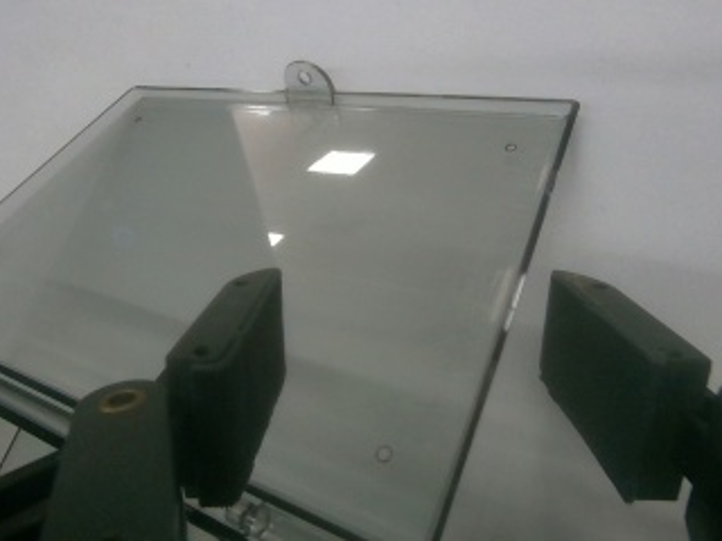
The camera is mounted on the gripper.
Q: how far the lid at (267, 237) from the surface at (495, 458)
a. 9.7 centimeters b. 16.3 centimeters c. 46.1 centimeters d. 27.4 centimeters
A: a
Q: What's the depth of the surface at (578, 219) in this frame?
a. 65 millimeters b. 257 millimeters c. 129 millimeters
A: c
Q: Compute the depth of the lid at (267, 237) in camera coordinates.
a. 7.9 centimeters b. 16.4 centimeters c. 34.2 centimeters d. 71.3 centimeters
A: b
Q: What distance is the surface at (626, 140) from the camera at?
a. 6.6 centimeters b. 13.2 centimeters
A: b
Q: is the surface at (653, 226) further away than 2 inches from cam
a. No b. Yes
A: b
